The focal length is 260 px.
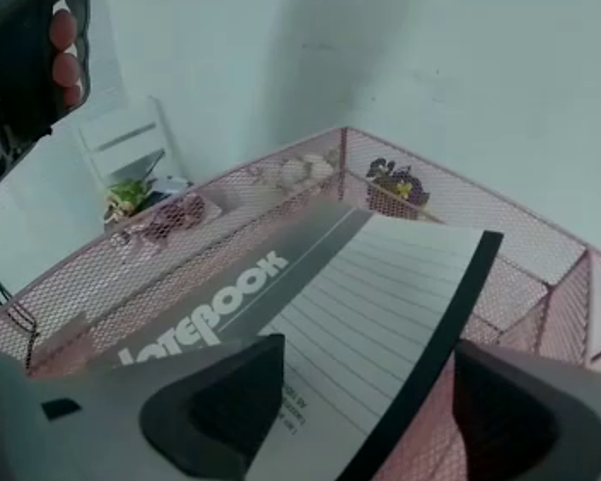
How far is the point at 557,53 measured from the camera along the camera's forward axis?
0.547 ft

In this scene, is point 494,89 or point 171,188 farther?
point 171,188

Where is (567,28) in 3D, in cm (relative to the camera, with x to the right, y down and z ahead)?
(30.5, -25.8, 13.9)

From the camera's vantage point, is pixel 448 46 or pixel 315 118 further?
pixel 315 118

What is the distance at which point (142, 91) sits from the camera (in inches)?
36.06

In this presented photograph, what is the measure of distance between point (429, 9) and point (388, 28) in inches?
2.93

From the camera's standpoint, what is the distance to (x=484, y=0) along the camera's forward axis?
0.195m

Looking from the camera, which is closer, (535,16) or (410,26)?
(535,16)

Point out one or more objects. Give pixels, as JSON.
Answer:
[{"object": "single notebook", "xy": [328, 290]}]

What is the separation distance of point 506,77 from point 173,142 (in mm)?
1141

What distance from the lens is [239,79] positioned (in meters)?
0.609

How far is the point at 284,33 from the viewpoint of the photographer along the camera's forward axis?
0.453 m

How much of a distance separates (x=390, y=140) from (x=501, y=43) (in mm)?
245

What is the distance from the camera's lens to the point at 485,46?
0.231 metres

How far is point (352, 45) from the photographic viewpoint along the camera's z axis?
0.371 m

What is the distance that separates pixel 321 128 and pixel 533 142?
1.331 ft

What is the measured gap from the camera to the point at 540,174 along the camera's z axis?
27.2 cm

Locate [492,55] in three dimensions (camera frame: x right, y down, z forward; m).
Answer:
(0.249, -0.254, 0.232)
